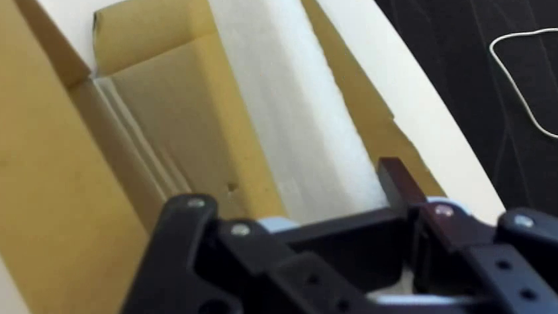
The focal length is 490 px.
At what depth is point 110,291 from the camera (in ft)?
0.543

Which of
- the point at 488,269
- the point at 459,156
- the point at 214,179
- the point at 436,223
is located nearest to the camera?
the point at 488,269

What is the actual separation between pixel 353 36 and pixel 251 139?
0.398 feet

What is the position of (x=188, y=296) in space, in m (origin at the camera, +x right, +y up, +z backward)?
(-0.017, -0.027, -0.096)

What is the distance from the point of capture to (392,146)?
1.025 ft

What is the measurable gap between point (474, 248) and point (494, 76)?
160.4cm

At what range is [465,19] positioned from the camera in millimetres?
1590

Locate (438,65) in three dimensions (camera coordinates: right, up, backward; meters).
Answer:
(0.501, 0.286, -1.497)

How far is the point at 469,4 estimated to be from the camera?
1.617 metres

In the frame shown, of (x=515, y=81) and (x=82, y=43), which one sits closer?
(x=82, y=43)

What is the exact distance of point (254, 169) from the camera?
12.17 inches

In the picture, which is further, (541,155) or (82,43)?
(541,155)

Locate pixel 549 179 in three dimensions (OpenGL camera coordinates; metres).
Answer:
(0.833, -0.068, -1.471)

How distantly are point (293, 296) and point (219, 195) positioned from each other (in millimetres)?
209

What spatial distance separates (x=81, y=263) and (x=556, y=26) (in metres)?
1.925

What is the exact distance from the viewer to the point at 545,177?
4.817 ft

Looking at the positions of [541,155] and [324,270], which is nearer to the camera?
[324,270]

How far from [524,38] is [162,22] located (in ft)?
5.379

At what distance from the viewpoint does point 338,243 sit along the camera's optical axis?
0.401ft

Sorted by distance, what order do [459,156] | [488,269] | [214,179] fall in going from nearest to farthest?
[488,269], [214,179], [459,156]

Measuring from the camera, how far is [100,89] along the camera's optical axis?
0.977 feet

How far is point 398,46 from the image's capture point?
37.4 centimetres

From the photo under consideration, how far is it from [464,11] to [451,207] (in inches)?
65.38
